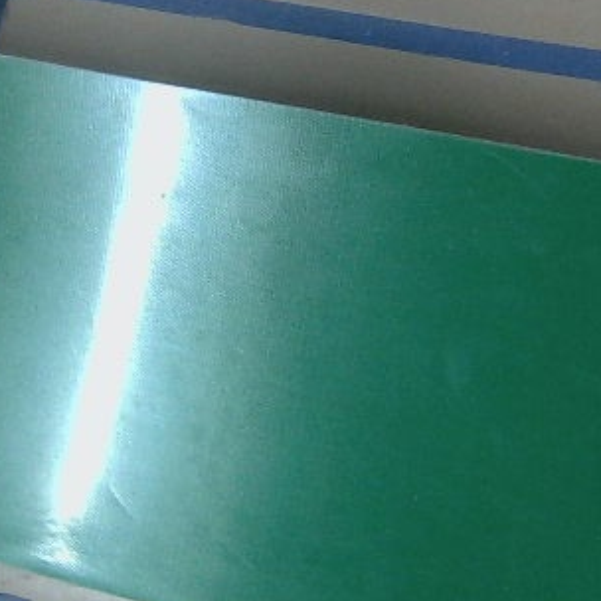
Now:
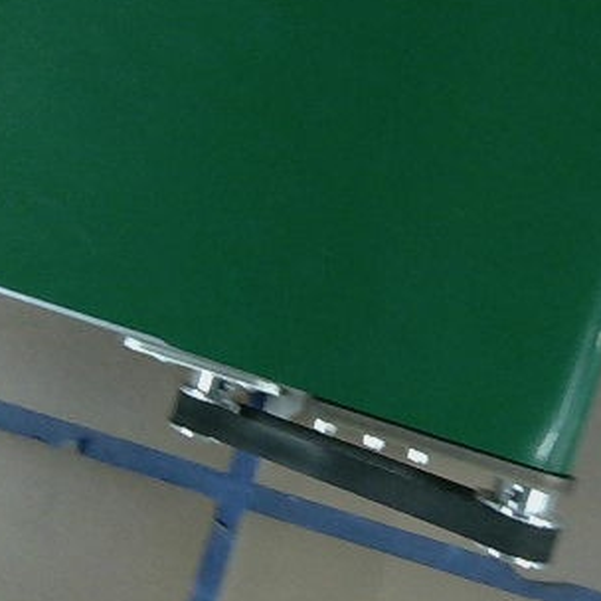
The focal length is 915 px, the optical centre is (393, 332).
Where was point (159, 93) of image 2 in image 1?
out of view
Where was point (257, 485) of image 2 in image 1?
out of view
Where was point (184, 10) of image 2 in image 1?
out of view
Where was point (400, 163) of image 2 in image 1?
out of view
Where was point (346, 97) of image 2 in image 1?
out of view
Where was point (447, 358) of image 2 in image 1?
out of view
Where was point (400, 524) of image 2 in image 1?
out of view
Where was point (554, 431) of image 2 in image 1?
out of view
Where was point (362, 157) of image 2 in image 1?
out of view
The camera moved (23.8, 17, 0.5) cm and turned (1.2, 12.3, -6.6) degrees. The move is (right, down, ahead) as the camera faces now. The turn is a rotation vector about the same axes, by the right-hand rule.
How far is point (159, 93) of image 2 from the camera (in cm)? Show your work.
In image 1: out of view, so can't triangulate
Depth ≈ 26.1 cm
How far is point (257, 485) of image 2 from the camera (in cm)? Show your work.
In image 1: out of view, so can't triangulate
Depth ≈ 33.0 cm
